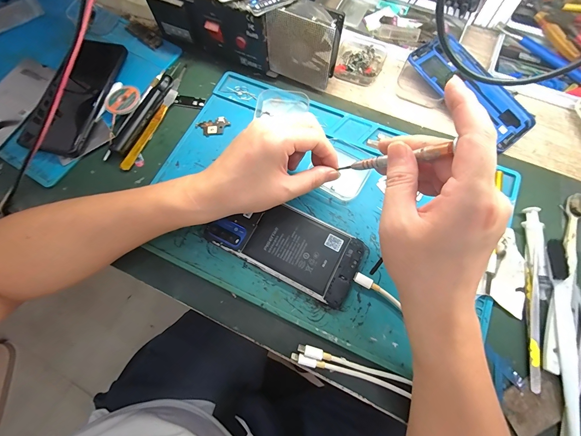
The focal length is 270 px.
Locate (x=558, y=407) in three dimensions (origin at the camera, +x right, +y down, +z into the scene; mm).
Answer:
(229, 162, 233)

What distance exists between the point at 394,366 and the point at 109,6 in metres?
0.593

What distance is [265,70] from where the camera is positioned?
355mm

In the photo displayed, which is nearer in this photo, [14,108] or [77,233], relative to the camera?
[77,233]

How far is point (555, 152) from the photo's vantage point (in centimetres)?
32.2

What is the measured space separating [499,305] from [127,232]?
14.12 inches

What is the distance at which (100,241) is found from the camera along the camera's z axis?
0.246 meters

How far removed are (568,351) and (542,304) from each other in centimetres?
4.0

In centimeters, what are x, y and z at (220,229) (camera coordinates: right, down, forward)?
(-7.3, 1.2, 28.5)

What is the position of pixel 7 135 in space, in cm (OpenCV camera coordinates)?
(-35.1, -10.1, 33.8)

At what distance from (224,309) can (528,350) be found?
284 mm

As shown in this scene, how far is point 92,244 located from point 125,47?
11.22 inches

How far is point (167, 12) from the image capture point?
0.331 metres

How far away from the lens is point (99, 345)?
1.022 m

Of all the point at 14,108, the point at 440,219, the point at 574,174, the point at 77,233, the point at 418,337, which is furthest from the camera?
the point at 14,108

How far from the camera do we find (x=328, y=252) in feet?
0.907

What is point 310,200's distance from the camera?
1.006 feet

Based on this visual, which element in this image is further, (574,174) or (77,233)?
(574,174)

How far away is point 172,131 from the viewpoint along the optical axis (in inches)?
13.57

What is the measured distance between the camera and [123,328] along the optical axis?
3.472ft

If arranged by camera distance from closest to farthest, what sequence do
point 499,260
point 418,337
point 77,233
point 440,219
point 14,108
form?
point 440,219 → point 418,337 → point 77,233 → point 499,260 → point 14,108

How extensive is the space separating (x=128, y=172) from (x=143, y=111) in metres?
0.079

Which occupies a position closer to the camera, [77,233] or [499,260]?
[77,233]
